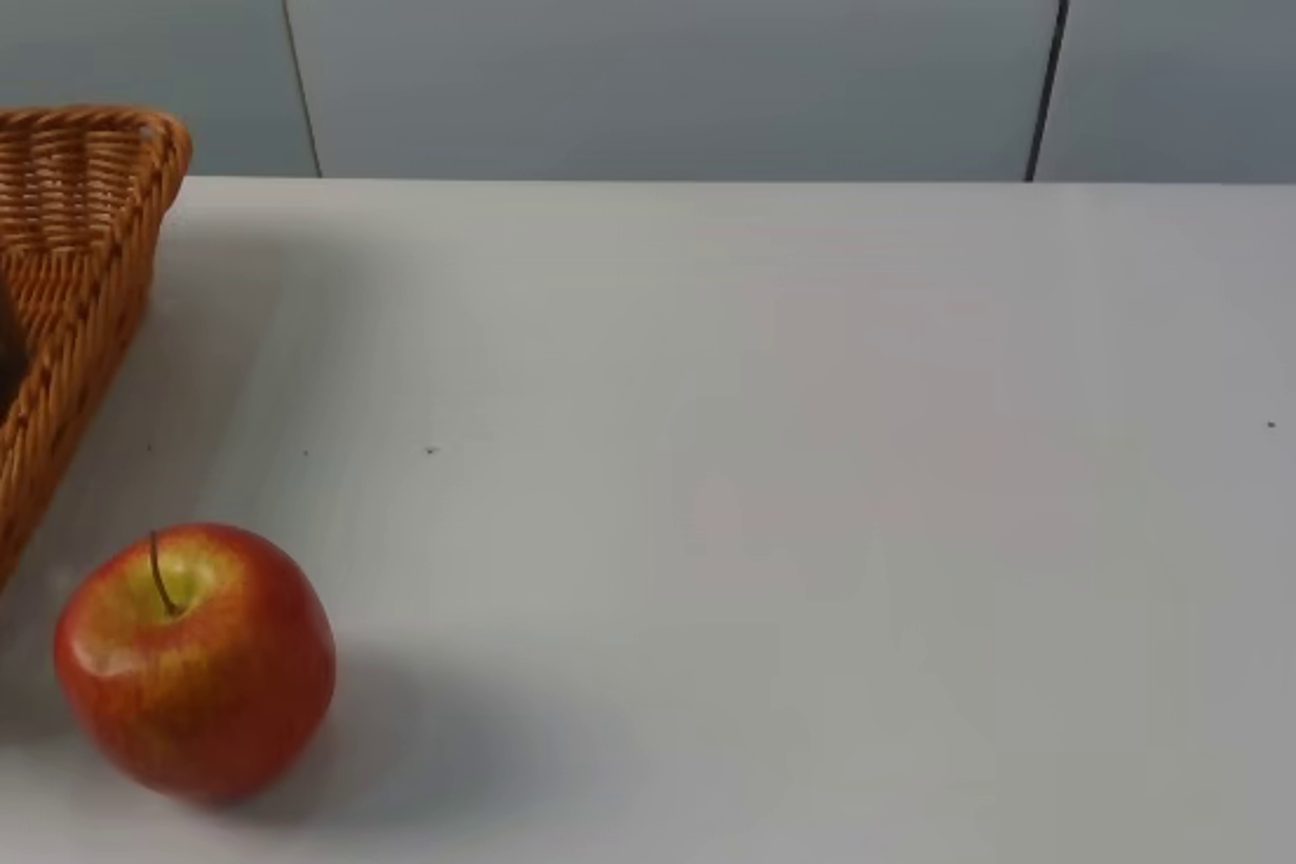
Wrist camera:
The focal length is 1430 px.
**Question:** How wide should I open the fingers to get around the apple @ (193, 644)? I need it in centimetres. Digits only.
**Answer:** 7.7

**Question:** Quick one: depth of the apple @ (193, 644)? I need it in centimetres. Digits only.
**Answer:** 41.3

